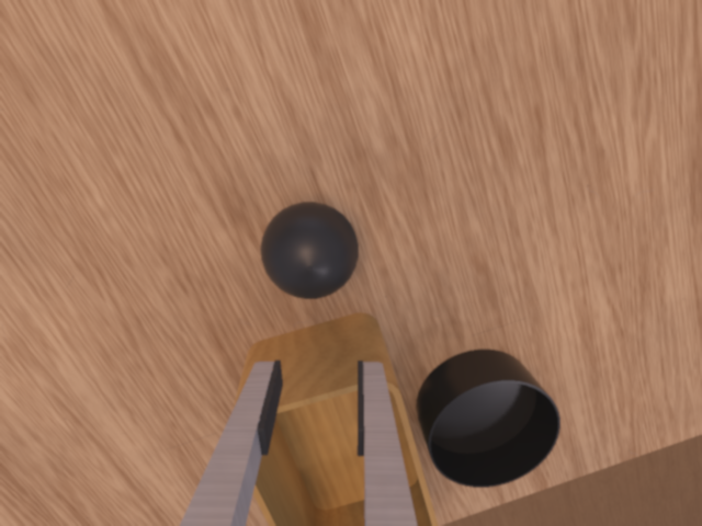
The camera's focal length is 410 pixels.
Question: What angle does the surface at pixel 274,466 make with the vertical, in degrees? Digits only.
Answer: 0

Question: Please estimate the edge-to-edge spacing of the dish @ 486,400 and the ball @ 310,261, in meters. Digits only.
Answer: 0.08

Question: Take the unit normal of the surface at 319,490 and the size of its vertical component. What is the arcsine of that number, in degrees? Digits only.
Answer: 90

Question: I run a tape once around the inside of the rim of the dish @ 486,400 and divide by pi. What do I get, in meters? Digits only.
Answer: 0.07

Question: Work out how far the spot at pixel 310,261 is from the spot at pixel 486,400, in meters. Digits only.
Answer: 0.15

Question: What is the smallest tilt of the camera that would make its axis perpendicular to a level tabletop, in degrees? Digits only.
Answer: 21

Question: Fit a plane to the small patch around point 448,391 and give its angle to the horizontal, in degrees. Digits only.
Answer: 90

